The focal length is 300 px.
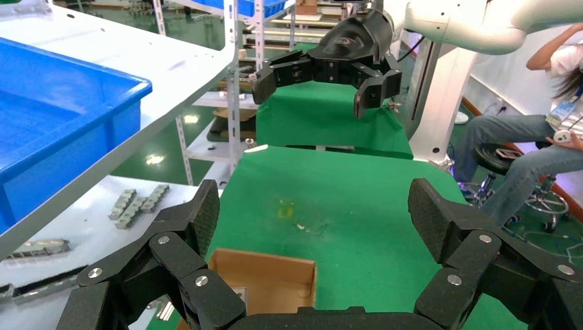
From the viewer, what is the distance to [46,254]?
67.2 cm

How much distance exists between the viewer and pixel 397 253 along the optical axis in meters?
0.59

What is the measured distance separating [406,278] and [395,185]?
284 mm

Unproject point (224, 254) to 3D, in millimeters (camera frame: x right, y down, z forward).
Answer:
(-118, 150, 519)

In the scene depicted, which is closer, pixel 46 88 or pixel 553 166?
pixel 46 88

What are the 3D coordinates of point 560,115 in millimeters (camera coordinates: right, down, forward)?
(1358, -271, 1500)

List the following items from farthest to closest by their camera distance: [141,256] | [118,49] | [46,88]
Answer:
[118,49] → [46,88] → [141,256]

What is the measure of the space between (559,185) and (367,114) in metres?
1.70

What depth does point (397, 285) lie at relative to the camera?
529 mm

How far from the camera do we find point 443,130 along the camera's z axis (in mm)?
1845

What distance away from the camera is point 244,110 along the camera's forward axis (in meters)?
1.59

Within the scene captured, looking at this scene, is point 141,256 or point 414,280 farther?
point 414,280

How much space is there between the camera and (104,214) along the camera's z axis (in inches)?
31.27

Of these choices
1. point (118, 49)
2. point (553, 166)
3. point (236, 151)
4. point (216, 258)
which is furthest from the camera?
point (553, 166)

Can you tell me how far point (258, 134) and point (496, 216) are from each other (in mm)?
1372

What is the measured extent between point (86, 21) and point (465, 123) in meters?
3.23

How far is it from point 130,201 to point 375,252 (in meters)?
0.68

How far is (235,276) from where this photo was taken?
0.53 m

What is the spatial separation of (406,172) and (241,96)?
94.9 cm

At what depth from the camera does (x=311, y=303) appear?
46.5cm

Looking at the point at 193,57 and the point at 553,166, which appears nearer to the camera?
the point at 193,57

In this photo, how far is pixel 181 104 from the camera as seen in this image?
0.48m

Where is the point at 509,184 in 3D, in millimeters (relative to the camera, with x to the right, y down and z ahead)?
(1130, 83, 1540)
